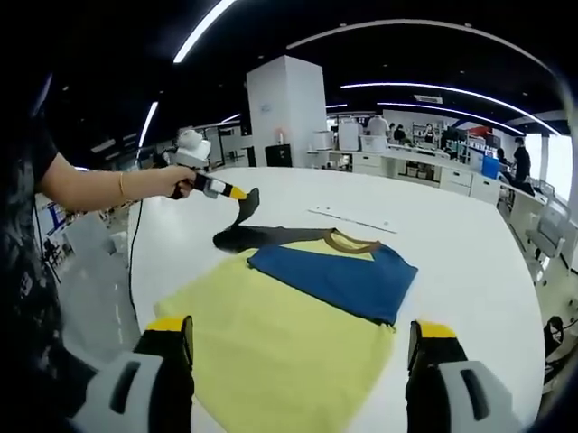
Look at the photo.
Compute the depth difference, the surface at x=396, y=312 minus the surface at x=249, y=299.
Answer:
Just about -0.060 m.
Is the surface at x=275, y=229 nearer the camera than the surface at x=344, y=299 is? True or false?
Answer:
false
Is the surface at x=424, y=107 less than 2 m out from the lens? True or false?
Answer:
false
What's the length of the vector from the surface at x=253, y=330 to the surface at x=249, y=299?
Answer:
Around 0.063 m.
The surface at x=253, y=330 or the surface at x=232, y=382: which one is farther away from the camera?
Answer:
My answer is the surface at x=253, y=330.
